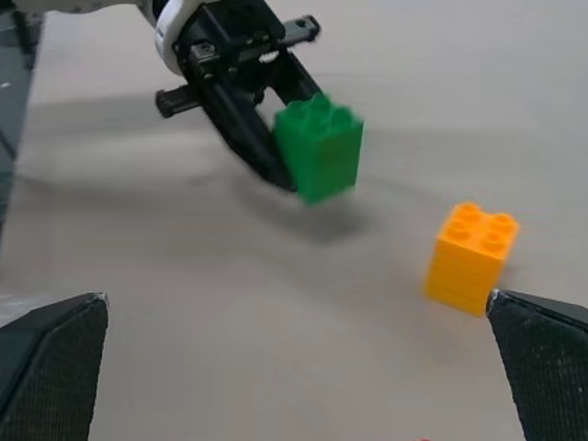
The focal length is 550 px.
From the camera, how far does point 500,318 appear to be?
0.320 feet

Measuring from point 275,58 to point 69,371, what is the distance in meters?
0.26

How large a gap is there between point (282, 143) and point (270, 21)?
6.9 cm

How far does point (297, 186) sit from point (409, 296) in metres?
0.08

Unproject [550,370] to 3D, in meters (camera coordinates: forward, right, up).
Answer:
(0.083, 0.038, -0.022)

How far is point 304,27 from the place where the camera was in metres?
0.32

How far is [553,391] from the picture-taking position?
0.08 metres

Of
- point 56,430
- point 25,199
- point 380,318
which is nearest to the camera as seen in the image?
point 56,430

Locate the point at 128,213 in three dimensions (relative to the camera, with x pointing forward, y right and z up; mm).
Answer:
(315, -95, 4)

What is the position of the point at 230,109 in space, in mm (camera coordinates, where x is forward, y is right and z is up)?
(284, -32, 56)

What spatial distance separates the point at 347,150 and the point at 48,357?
227 millimetres

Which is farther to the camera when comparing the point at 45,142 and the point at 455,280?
the point at 45,142

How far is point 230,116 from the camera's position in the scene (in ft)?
0.93

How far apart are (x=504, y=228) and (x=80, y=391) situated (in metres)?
0.23

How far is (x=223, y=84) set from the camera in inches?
11.29

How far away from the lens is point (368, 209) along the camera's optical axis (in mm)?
328

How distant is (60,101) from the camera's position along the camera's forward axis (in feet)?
1.38

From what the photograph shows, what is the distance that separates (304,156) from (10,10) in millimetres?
183

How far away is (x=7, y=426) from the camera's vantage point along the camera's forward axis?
0.06m

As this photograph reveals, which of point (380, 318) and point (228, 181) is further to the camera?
point (228, 181)

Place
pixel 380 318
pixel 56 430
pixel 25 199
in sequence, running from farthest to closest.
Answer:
pixel 25 199
pixel 380 318
pixel 56 430

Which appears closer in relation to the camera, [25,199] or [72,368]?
[72,368]

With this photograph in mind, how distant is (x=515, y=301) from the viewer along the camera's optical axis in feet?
0.31
